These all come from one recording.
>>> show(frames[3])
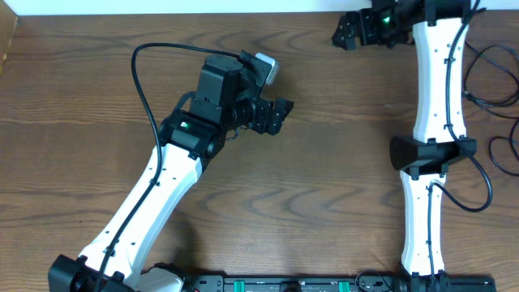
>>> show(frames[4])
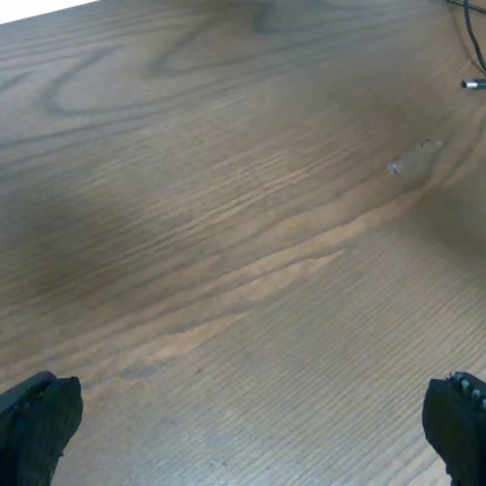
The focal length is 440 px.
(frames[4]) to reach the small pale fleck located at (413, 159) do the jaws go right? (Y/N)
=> Y
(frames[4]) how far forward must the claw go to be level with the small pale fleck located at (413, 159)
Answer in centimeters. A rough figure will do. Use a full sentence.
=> The small pale fleck located at (413, 159) lies ahead of the gripper tips, along the gripper axis, by 37 centimetres.
